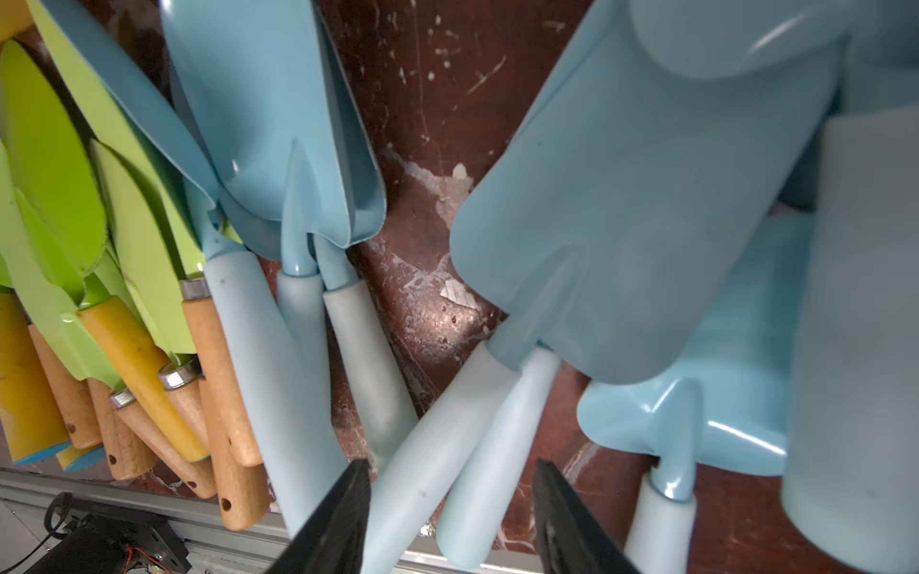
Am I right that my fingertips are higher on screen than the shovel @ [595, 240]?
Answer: No.
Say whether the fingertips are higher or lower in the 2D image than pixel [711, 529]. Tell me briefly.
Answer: In the 2D image, the fingertips appear higher than pixel [711, 529].
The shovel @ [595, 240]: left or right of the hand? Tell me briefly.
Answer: Relative to the end effector, the shovel @ [595, 240] falls on the right.
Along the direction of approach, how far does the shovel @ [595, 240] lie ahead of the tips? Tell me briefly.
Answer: The axial distance from the jaws to the shovel @ [595, 240] is 2.6 cm.
